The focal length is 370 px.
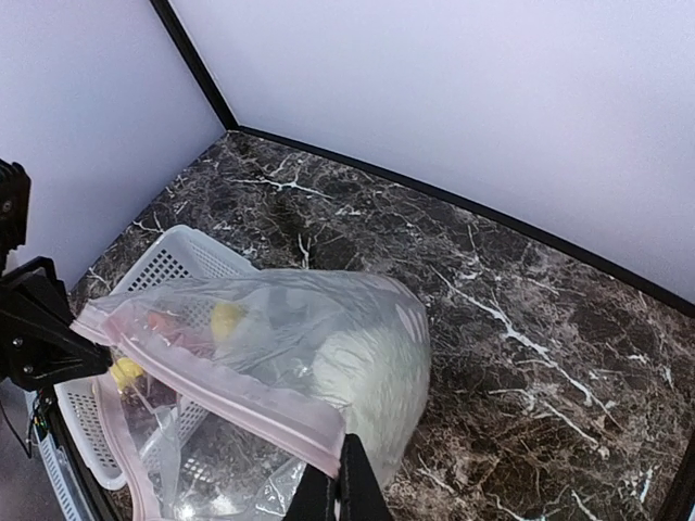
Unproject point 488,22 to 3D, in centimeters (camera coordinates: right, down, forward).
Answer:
(16.3, -25.8, 32.2)

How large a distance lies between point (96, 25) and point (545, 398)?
105.2cm

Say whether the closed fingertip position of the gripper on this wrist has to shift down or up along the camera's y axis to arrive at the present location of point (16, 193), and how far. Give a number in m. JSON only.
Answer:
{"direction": "up", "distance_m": 0.091}

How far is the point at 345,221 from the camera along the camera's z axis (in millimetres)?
599

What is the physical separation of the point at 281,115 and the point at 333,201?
0.28m

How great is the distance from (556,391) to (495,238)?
231 mm

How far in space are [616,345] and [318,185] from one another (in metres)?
0.55

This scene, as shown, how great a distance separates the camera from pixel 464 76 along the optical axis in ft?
1.32

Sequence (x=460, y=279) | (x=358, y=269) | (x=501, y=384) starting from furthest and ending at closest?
(x=358, y=269)
(x=460, y=279)
(x=501, y=384)

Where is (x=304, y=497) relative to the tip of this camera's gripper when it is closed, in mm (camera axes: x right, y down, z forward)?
(-7, -4, -29)

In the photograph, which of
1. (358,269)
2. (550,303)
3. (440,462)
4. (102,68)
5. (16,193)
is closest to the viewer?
(16,193)

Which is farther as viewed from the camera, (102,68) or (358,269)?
(102,68)

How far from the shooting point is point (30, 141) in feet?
1.94

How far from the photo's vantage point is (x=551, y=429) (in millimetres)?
337

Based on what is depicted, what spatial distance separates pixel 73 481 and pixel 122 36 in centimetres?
91.6

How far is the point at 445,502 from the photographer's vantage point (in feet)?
1.08

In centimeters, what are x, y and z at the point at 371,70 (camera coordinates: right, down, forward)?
(5.1, -28.2, 49.9)

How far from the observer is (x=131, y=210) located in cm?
84.9

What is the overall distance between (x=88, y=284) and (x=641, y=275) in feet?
3.46

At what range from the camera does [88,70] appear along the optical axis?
62.6 cm

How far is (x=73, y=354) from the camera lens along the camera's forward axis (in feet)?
0.56

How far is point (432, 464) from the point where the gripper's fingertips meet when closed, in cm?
33.3

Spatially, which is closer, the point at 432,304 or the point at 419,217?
the point at 432,304

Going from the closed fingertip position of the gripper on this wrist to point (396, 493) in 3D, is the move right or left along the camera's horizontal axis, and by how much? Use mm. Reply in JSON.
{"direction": "right", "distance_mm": 65}

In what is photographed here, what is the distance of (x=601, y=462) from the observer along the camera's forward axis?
0.29 m

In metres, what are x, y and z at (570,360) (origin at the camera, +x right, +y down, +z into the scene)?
(0.276, 0.118, 0.371)

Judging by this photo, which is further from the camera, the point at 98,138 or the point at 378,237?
the point at 98,138
